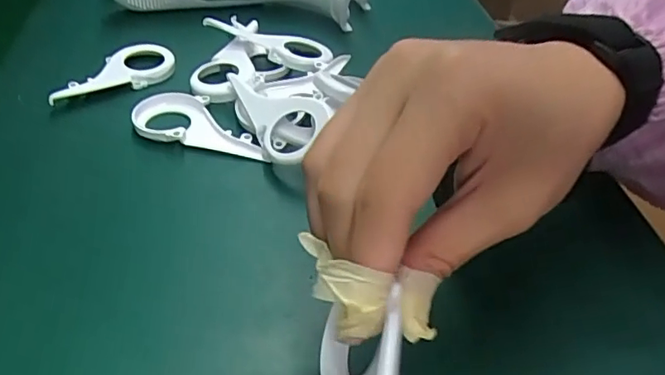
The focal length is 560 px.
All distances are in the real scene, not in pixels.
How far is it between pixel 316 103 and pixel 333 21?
6.56 inches

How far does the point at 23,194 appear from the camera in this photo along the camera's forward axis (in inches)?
12.74

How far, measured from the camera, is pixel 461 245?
0.191 meters

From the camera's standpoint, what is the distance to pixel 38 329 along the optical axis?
0.335 meters

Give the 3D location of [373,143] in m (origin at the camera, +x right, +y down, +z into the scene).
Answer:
(0.012, -0.014, 0.177)

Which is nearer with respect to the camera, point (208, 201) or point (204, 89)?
point (208, 201)

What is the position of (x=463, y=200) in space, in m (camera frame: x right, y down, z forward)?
(0.043, 0.004, 0.191)

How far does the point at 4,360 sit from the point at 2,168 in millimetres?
118

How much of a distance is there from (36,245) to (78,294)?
3.9cm

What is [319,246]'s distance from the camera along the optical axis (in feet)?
0.622

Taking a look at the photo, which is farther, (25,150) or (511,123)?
(25,150)

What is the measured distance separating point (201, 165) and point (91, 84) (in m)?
0.108

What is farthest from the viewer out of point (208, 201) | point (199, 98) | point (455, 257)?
point (199, 98)

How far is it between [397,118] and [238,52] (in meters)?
0.253

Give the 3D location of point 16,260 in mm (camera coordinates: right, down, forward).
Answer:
(-193, 45, 329)

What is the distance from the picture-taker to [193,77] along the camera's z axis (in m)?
0.376

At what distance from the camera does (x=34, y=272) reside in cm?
33.2

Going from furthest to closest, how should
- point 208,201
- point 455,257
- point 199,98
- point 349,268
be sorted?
point 199,98, point 208,201, point 455,257, point 349,268

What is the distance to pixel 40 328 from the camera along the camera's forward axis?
0.335m

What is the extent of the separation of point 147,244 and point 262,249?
0.230ft

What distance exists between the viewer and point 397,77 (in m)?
0.178

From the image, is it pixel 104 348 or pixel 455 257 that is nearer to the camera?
pixel 455 257

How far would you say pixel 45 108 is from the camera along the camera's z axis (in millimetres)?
340
